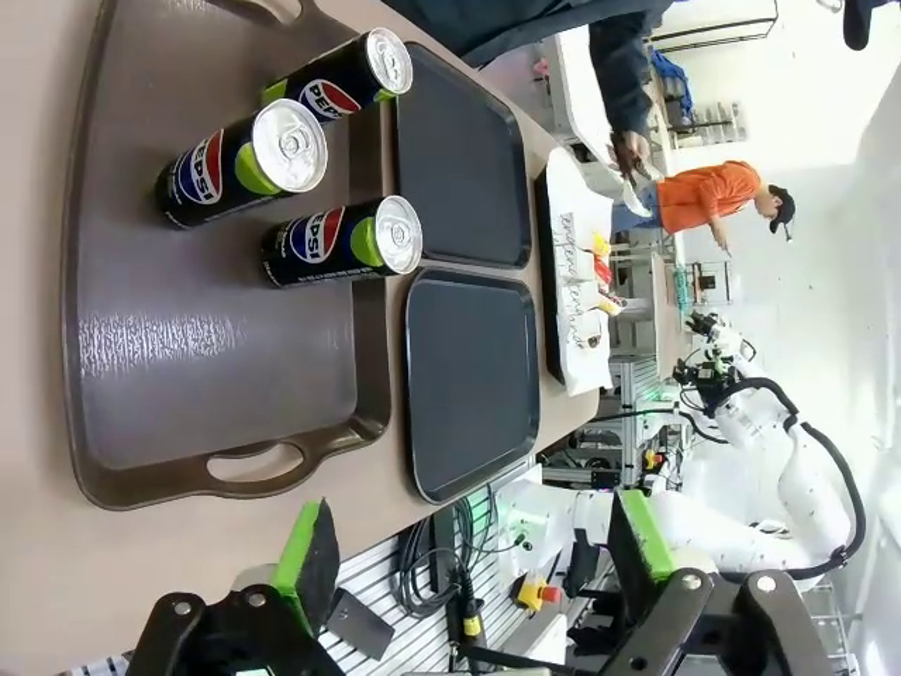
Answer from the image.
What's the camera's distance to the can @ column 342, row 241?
315 mm or so.
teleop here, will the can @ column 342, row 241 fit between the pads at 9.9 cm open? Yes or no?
yes
